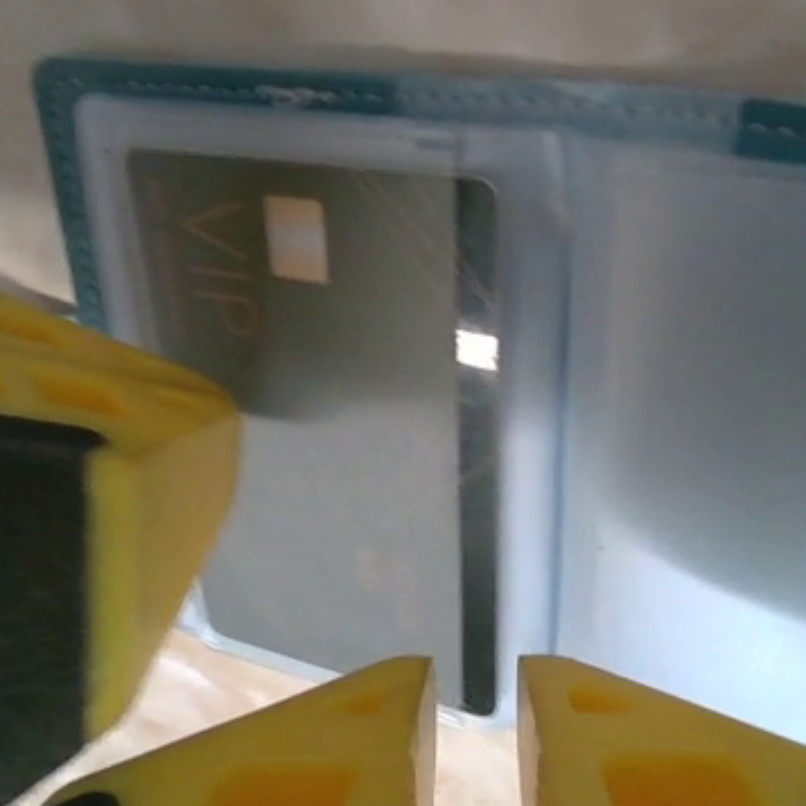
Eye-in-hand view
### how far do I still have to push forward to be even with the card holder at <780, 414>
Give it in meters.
0.03 meters

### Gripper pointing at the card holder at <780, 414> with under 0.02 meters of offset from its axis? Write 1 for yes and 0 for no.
0

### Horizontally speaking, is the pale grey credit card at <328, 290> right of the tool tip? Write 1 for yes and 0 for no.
0

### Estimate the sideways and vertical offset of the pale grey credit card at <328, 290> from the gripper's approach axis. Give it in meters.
left by 0.02 meters, up by 0.03 meters

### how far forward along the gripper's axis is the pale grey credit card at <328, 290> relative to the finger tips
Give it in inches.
2 inches

